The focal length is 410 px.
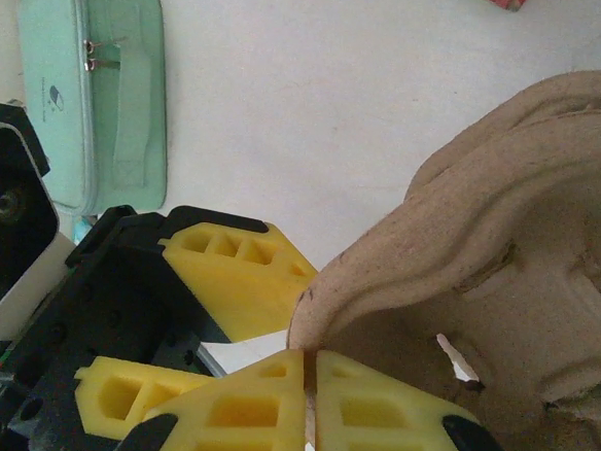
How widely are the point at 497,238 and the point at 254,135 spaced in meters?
0.297

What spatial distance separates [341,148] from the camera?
28.7 centimetres

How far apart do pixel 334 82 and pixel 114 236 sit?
0.192m

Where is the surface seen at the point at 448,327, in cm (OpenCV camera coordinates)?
(4.4, 3.0, 11.9)

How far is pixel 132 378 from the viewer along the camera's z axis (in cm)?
10.9

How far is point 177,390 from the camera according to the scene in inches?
4.25

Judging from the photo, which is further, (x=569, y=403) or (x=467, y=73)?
(x=467, y=73)

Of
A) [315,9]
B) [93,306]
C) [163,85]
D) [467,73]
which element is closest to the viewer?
[93,306]

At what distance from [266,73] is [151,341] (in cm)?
24.4

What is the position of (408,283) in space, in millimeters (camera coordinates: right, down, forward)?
(22, 12, 81)

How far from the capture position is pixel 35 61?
485mm

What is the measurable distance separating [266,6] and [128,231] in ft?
0.820

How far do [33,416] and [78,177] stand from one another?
0.357 meters

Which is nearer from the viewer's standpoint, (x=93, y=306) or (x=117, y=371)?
(x=117, y=371)

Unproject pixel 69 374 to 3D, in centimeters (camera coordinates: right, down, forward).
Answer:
(-6.4, 4.1, 11.2)

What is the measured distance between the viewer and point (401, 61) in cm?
24.6

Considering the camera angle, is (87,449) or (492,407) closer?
(87,449)

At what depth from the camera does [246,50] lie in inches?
13.70

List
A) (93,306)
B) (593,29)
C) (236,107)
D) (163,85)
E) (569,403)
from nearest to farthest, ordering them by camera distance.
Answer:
1. (569,403)
2. (93,306)
3. (593,29)
4. (236,107)
5. (163,85)

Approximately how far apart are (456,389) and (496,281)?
38 millimetres

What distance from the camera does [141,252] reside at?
5.78 inches

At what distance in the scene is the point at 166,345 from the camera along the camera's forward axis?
0.168 m

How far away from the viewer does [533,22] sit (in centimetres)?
19.4
